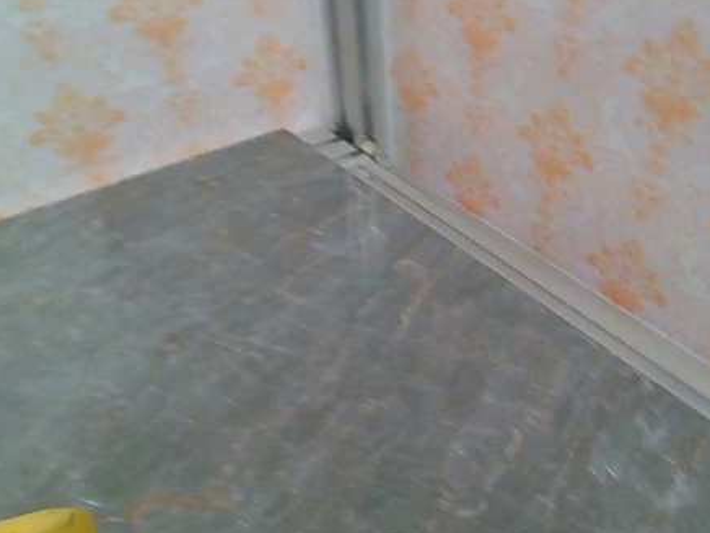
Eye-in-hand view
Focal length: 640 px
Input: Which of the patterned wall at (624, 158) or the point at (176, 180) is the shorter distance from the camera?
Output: patterned wall at (624, 158)
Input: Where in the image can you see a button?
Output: Not in this picture.
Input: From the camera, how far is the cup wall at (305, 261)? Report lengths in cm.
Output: Can't see any cup wall.
